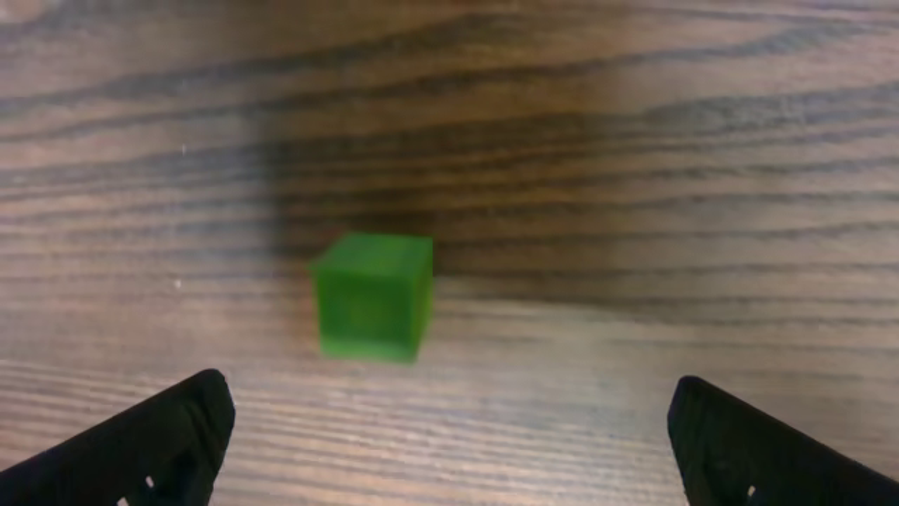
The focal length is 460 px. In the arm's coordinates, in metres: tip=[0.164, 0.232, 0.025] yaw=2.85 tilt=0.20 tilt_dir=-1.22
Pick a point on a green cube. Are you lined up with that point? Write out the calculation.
Green cube: at (374, 294)
Going straight down, the gripper lands at: (467, 311)
Error right in the picture ≈ -0.020 m
Error up in the picture ≈ 0.016 m
Picture right, in the arm's axes = (cos(yaw), sin(yaw)) = (cos(2.85), sin(2.85)) = (-0.958, 0.287)
Picture up, in the arm's axes = (-sin(yaw), cos(yaw)) = (-0.287, -0.958)
Move = error right · picture right + error up · picture up = -0.020 · (-0.958, 0.287) + 0.016 · (-0.287, -0.958) = (0.015, -0.021) m
Target = tip + move = (0.164, 0.232) + (0.015, -0.021) = (0.179, 0.211) m
Distance to move = √(0.015² + (-0.021)²) = 0.026 m
Lined up (within 0.02 m)? 0.026 ≥ 0.02, so no
